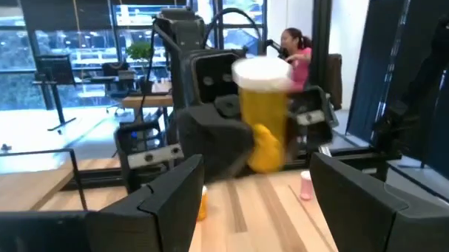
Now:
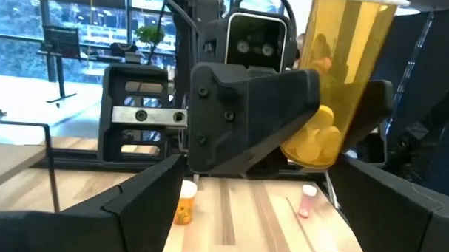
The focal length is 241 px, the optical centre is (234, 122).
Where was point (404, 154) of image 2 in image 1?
[390, 131]
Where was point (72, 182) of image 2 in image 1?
[95, 198]
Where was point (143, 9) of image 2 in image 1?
[129, 26]
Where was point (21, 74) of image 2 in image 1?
[17, 106]
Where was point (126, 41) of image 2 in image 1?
[116, 60]
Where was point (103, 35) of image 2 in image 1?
[92, 56]
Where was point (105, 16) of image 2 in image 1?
[92, 37]
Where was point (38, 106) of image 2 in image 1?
[40, 135]
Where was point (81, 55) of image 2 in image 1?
[75, 80]
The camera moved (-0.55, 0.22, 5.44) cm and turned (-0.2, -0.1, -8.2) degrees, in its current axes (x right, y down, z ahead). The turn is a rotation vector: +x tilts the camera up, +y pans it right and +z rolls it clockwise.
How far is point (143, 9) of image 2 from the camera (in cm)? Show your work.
Same point in image 1: (129, 26)
Lens distortion: small
Corrected for the turn = (129, 26) rotated by (0.2, 0.1, 8.2) degrees = (144, 11)
Parallax in y = 11 − 9 = 2 px, too small to triangulate
Depth ≈ 376.4 cm
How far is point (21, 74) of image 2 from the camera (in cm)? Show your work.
Same point in image 1: (17, 106)
Lens distortion: small
Corrected for the turn = (17, 106) rotated by (0.2, 0.1, 8.2) degrees = (22, 74)
Parallax in x = 22 − 21 = 1 px, too small to triangulate
Depth ≈ 373.4 cm
